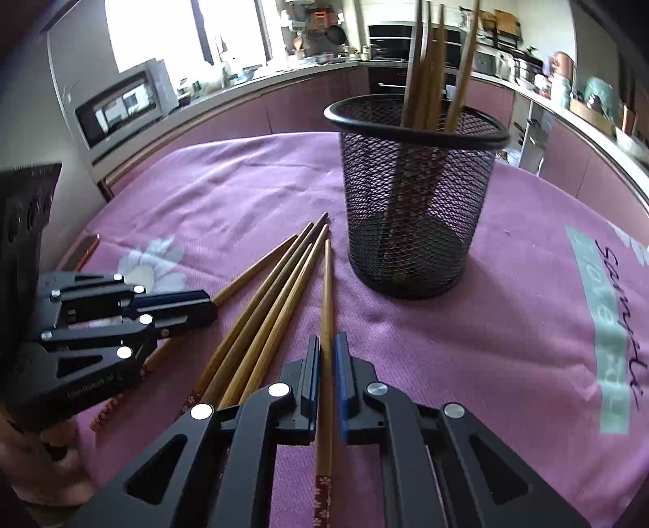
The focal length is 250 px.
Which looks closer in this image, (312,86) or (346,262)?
(346,262)

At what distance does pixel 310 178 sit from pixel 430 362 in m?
0.200

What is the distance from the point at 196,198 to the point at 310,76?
4.258 feet

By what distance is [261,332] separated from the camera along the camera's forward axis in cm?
13.2

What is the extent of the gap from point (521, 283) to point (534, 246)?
4.9cm

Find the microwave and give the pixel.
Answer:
(122, 106)

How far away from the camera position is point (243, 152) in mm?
306

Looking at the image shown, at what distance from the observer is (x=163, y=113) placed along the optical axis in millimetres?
566

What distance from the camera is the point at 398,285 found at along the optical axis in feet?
0.435

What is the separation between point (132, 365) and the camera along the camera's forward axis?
77mm

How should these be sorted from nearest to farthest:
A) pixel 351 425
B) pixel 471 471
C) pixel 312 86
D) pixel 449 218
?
pixel 471 471, pixel 351 425, pixel 449 218, pixel 312 86

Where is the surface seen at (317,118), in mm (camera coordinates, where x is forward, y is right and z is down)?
(1245, -51, -955)

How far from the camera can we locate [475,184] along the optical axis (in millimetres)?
83

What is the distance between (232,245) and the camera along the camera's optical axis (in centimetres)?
18.6

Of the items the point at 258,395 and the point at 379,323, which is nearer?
the point at 258,395

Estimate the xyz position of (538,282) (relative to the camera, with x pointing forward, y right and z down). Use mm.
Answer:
(126, 147, 1)

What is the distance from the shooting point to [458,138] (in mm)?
63

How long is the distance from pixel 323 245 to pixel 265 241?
0.152ft
